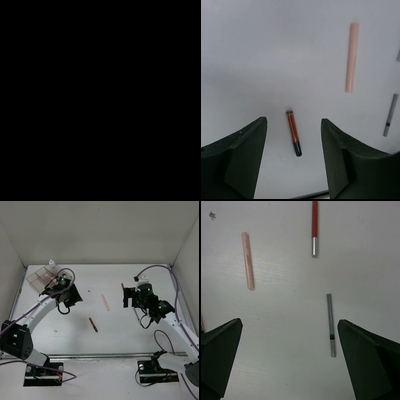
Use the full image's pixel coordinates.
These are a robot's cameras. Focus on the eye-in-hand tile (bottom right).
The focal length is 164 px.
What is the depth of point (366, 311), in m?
0.333
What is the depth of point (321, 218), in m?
0.359
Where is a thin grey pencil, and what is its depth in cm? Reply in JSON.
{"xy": [331, 325], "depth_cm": 33.3}
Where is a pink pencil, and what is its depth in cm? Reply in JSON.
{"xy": [248, 260], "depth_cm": 35.8}
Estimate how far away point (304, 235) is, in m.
0.360
